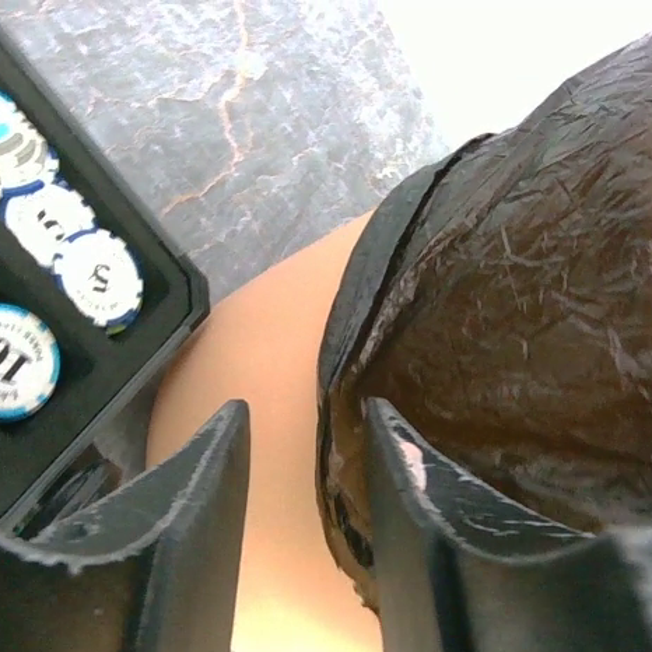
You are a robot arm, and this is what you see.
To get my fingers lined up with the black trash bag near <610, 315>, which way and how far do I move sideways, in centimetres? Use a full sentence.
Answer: The arm's lateral step to align the jaws with the black trash bag near <610, 315> is 6.1 centimetres right.
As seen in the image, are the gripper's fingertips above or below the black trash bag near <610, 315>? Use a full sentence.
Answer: In the image, the gripper's fingertips are below the black trash bag near <610, 315>.
